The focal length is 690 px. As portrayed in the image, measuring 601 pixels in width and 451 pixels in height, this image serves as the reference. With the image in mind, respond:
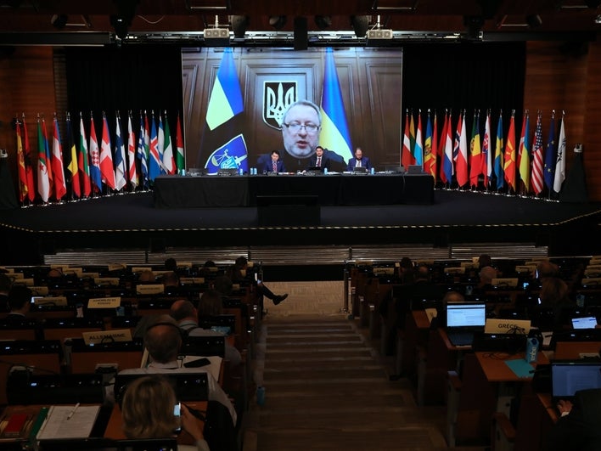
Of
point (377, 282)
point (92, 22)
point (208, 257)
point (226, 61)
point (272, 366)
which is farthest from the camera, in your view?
point (226, 61)

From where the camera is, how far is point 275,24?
48.6 feet

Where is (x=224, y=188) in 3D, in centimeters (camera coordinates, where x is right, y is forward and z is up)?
(-177, 1606, 87)

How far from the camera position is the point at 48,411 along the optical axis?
3597mm

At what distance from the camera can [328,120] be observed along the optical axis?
63.6 feet

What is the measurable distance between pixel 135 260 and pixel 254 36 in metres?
6.67

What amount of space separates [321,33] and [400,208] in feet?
15.7

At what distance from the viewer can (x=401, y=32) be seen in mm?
16618

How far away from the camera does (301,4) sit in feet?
37.9

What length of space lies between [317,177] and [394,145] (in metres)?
4.70

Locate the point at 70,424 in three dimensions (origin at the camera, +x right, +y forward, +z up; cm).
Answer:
(-116, 346, -100)

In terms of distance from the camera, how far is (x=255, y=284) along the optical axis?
9.14 metres

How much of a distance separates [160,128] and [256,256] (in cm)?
757

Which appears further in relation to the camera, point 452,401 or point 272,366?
point 272,366

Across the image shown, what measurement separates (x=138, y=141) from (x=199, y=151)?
1.72 meters

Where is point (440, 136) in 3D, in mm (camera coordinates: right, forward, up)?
(4198, 20621, 2664)

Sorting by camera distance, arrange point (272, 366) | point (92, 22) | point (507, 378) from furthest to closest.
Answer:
point (92, 22), point (272, 366), point (507, 378)

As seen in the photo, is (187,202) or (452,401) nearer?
(452,401)

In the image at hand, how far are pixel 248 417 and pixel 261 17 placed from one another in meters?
11.5

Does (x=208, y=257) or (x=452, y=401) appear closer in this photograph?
(x=452, y=401)

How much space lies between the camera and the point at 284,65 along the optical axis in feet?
62.8

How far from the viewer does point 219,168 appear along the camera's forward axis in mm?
19322

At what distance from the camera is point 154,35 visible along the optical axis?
55.6ft
